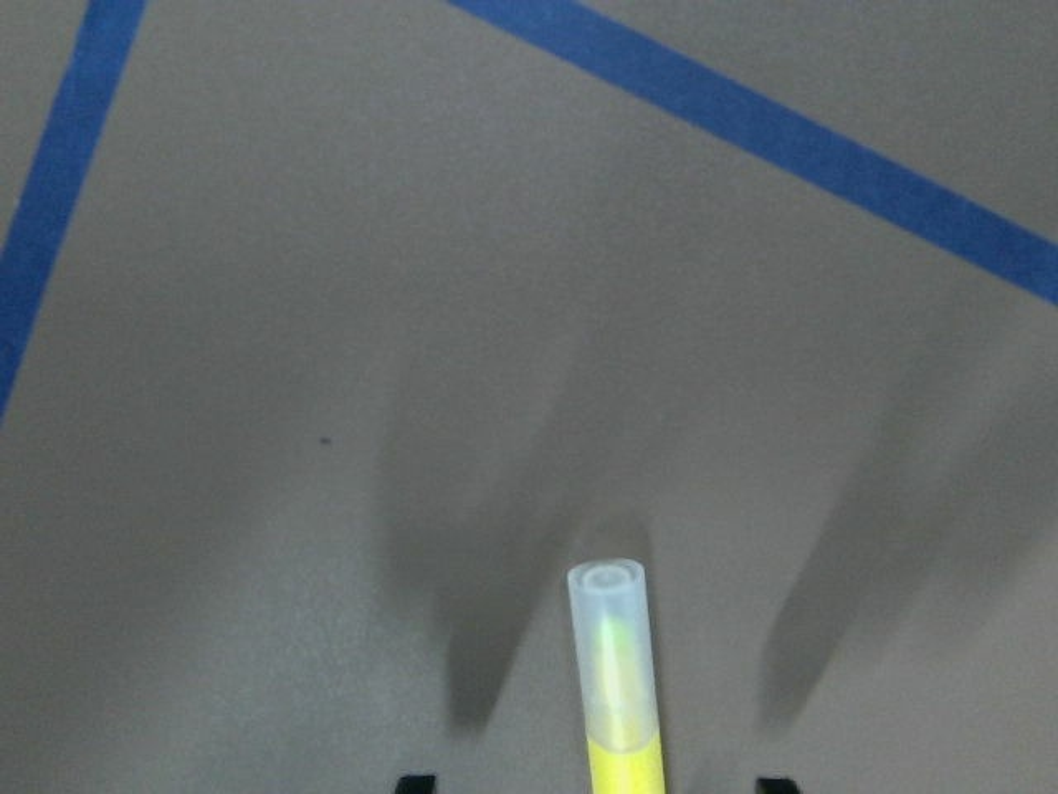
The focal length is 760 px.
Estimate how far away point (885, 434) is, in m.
0.158
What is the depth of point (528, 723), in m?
0.170
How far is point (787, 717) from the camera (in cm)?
17.0
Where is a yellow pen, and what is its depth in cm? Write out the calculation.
Position in the image: (607, 588)
Edges: (581, 681), (651, 674)
Apparent size = √((651 - 581)² + (681 - 674)²) = 70 px
True size ≈ 1.5 cm
Distance = focal length · true size / apparent size = 760 · 1.5 / 70 = 16.3 cm
